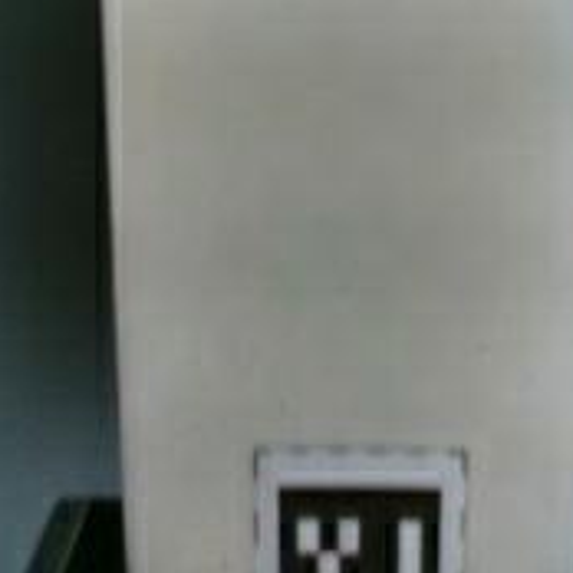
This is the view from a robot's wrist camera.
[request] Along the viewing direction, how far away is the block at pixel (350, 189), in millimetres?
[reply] 63 mm
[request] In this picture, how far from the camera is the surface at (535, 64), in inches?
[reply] 2.4 in
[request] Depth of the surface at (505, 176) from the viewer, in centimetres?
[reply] 6.2 cm
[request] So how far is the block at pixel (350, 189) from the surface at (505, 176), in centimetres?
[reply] 1.9 cm
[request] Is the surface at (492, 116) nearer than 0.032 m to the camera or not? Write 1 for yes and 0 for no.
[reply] 0
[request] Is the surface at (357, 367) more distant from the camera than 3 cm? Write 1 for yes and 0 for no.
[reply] 1
